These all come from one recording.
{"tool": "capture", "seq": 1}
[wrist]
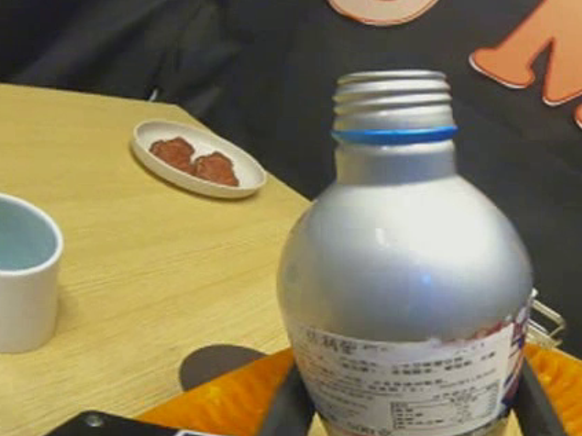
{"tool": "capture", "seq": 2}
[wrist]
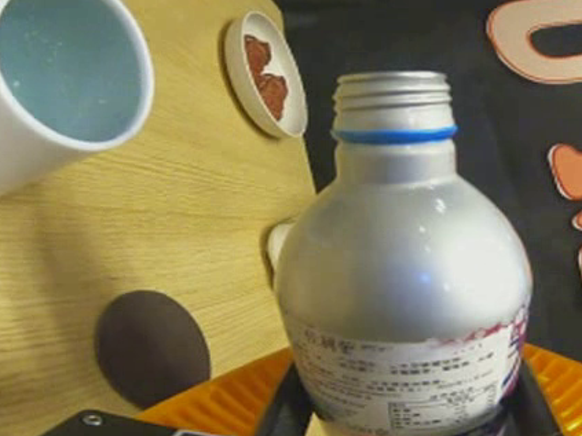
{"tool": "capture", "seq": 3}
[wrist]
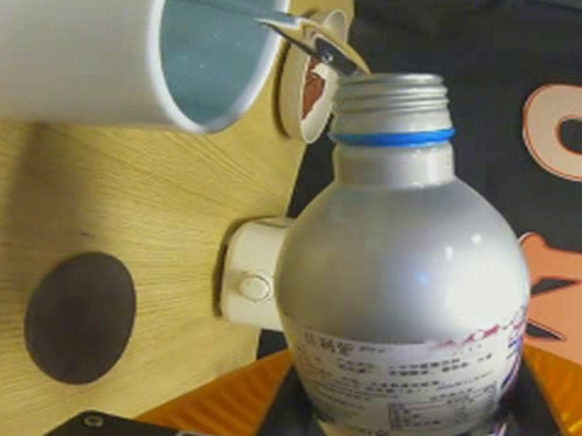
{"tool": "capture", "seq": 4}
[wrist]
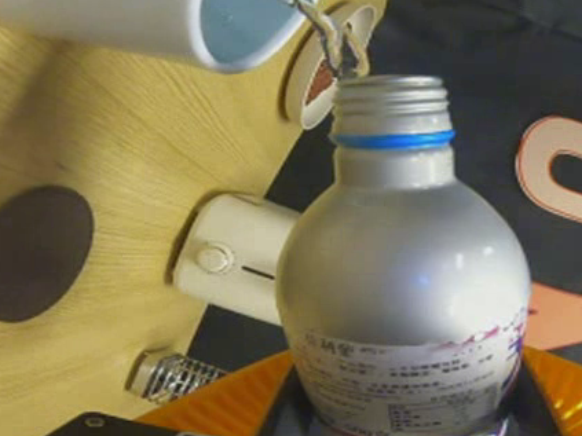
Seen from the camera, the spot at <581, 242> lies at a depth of 0.728 m.
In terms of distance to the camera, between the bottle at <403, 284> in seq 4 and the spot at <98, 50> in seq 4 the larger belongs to the spot at <98, 50> in seq 4.
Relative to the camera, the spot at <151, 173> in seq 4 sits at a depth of 0.329 m.
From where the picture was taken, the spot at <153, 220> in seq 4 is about 0.373 m away.
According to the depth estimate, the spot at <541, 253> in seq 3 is 0.711 m from the camera.
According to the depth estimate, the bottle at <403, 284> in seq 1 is 0.091 m from the camera.
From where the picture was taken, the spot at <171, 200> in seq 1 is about 0.543 m away.
